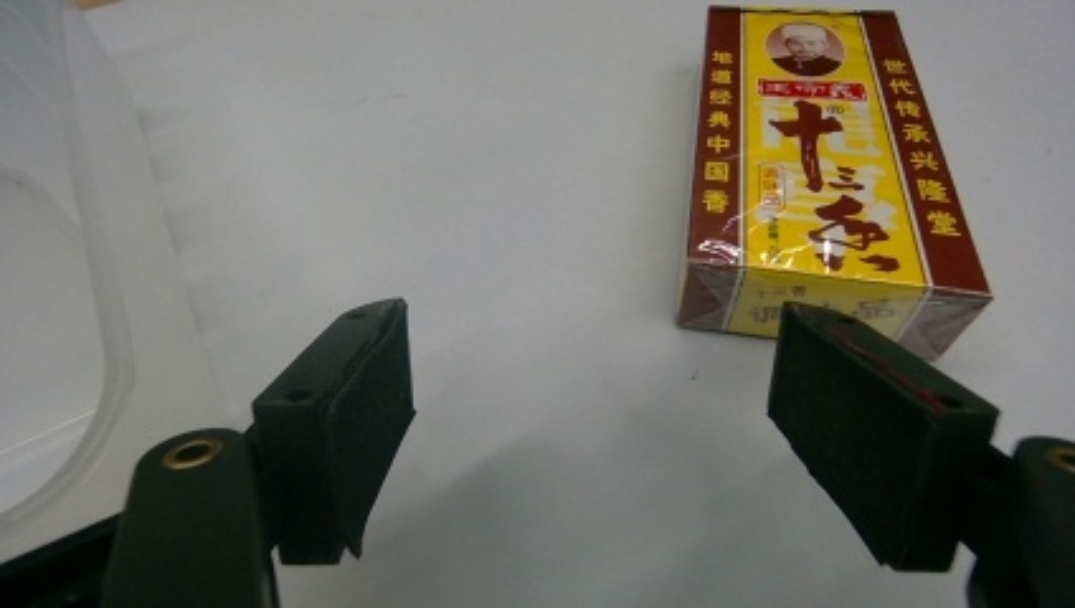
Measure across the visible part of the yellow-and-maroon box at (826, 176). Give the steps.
Physical size ≈ 5.7 cm
Opposite edges: (695, 163), (955, 190)
Size in pixels = √((955 − 695)² + (190 − 163)²) = 261 px
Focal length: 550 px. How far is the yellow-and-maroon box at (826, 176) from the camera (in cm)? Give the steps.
Distance = focal length × physical size / size in pixels = 550 × 5.7 / 261 = 12.0 cm
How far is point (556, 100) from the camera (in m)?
0.199
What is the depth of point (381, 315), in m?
0.089
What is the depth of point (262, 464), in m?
0.065
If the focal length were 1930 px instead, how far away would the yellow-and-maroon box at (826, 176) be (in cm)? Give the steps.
Distance = focal length × physical size / size in pixels = 1930 × 5.7 / 261 = 42.1 cm
